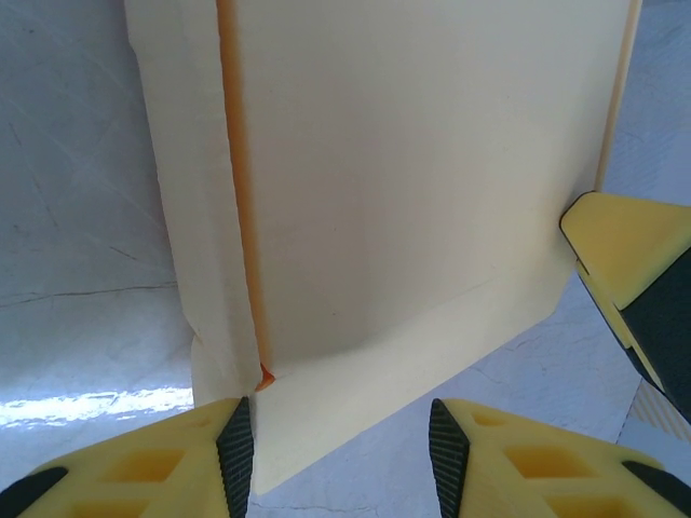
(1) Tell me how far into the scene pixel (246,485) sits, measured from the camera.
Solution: 86 mm.
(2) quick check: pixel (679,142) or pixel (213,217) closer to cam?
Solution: Pixel (213,217).
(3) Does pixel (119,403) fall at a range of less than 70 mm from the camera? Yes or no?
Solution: No.
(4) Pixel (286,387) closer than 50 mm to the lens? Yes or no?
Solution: No.
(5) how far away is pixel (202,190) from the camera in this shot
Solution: 72 mm.
